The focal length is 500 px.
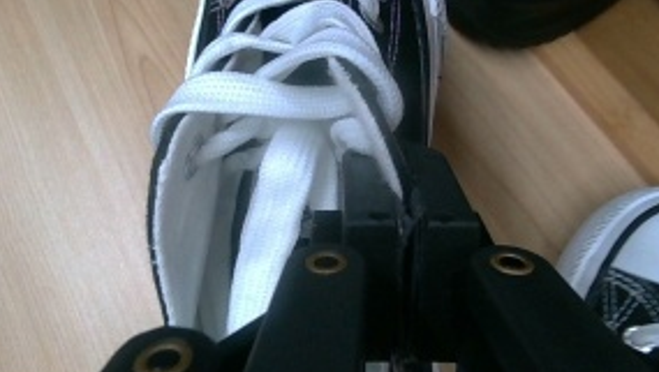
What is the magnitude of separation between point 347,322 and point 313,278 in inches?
0.40

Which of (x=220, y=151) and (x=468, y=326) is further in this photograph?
(x=220, y=151)

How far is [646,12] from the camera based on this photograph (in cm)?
27.6

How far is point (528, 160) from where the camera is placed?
0.255 meters

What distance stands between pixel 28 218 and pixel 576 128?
0.934 feet

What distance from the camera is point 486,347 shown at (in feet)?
0.228

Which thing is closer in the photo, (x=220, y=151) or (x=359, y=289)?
(x=359, y=289)

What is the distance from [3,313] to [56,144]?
0.087 m

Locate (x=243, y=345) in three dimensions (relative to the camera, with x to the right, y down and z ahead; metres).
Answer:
(-0.011, 0.021, 0.069)

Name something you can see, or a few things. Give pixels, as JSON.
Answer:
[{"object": "black-and-white sneaker", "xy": [313, 33]}, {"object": "white laces", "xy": [278, 116]}]

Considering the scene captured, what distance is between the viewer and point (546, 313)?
2.49 inches

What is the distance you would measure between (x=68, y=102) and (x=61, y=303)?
10.8 cm

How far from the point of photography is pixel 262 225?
0.112 metres

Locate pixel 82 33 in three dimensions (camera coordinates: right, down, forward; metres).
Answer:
(-0.144, -0.089, 0.290)

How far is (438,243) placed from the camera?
0.260ft

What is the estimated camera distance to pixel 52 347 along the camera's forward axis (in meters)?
0.236

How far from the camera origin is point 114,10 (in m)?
0.294

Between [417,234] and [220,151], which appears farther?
[220,151]
